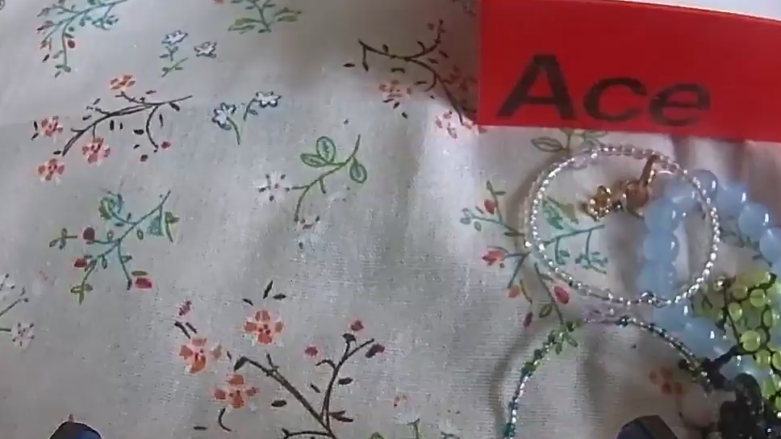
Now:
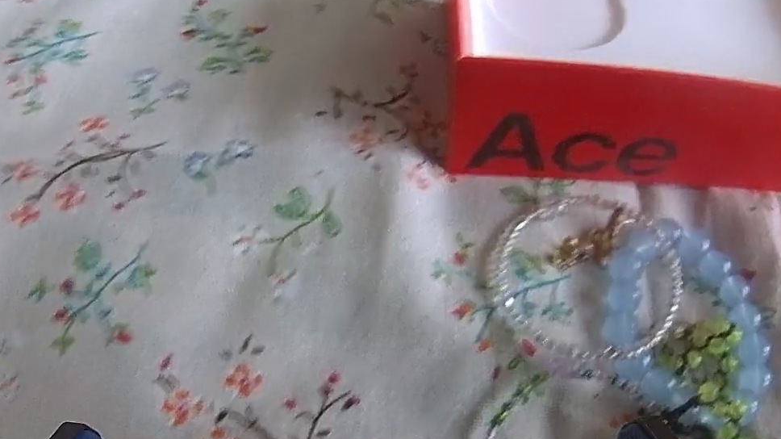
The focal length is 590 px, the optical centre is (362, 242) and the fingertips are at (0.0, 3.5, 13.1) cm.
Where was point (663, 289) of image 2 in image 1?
[701, 240]
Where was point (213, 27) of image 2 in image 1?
out of view
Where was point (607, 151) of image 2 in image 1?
[638, 98]
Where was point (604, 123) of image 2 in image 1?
[634, 67]
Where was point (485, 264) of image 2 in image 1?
[516, 212]
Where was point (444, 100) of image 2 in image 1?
[473, 54]
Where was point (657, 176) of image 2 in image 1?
[691, 127]
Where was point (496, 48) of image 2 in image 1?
out of view
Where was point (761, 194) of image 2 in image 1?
out of view
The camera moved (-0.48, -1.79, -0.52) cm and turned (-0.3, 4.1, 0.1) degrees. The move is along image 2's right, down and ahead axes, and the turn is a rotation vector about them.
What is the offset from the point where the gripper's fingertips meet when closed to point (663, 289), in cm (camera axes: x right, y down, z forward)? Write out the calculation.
Match in image 1: (701, 240)
Lens distortion: too large to triangulate
Estimated depth: about 18.4 cm
Right of the camera: about 10.4 cm
Down from the camera: about 1.6 cm
From the fingertips = (right, down, depth) - fingertips = (10.4, 1.6, 18.4) - (0.0, 3.5, 13.1) = (10.4, -1.9, 5.3) cm
Is that point where the fingertips would close? no
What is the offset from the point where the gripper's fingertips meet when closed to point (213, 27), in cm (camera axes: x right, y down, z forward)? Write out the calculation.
Match in image 1: out of view, so can't triangulate
Estimated depth: about 23.7 cm
Right of the camera: about -6.4 cm
Down from the camera: about -9.3 cm
From the fingertips = (right, down, depth) - fingertips = (-6.4, -9.3, 23.7) - (0.0, 3.5, 13.1) = (-6.4, -12.8, 10.6) cm
Is that point where the fingertips would close? no
